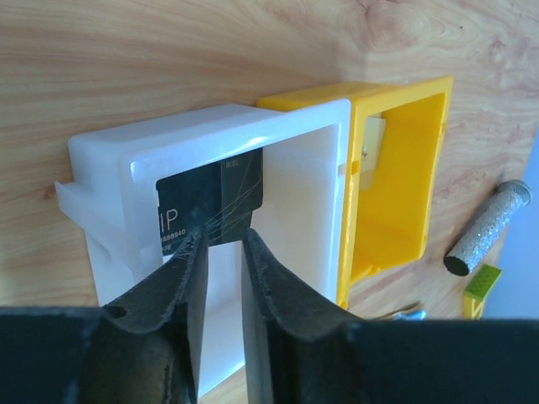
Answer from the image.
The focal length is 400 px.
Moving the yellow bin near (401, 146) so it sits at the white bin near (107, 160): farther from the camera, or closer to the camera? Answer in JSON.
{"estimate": "closer"}
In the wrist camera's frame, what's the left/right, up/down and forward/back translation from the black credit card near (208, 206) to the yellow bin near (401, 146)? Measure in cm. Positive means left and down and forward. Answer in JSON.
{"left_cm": -13.7, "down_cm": -4.0, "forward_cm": 8.2}
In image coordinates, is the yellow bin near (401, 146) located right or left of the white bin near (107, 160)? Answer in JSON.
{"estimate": "right"}
